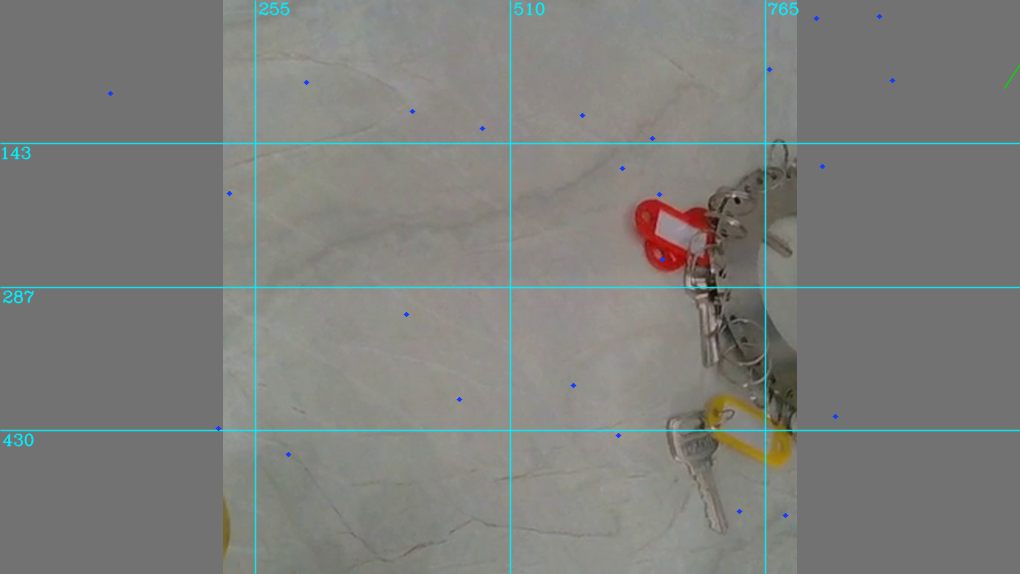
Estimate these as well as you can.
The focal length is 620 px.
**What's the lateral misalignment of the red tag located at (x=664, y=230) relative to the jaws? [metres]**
0.066 m right, approximately.

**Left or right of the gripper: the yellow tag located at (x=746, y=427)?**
That's right.

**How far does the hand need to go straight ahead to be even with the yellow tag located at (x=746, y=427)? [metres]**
Approximately 0.154 m.

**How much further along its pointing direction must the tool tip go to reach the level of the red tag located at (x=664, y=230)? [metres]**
Roughly 0.207 m.

